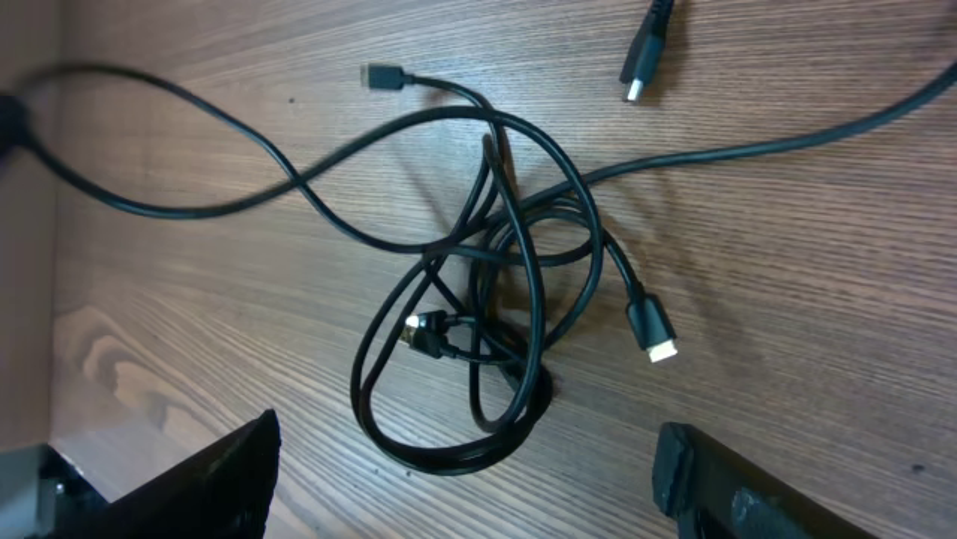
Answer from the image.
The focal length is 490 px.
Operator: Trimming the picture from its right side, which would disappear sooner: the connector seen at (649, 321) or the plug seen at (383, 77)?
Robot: the connector
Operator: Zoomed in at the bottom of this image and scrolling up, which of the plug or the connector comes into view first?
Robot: the connector
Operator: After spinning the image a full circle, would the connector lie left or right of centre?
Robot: right
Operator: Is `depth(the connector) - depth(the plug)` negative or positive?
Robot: negative
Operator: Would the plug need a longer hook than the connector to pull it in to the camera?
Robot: yes
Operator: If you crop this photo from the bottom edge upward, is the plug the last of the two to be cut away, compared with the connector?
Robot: yes
